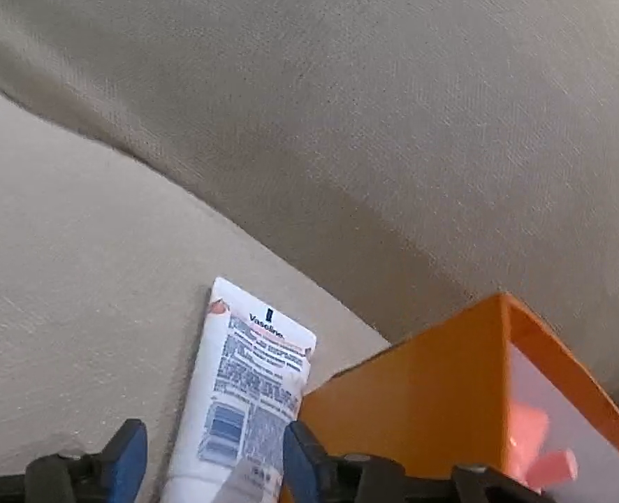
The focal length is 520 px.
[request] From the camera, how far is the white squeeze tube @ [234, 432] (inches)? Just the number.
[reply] 6.5
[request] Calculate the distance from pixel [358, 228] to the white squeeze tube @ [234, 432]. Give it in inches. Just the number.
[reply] 5.3
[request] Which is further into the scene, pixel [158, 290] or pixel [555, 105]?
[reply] pixel [555, 105]
